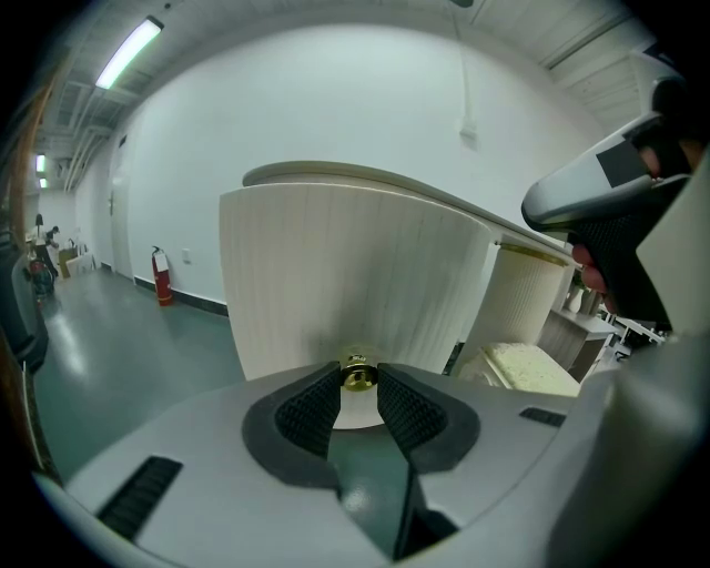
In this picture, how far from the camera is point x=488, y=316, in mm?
564 mm.

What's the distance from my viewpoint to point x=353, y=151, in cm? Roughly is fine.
69 cm.

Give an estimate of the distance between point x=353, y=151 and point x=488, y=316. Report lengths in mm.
953 mm.

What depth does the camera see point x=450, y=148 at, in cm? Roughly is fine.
65 cm.

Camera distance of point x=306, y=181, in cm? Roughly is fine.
21 cm.

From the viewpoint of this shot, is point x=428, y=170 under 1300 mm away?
Yes.

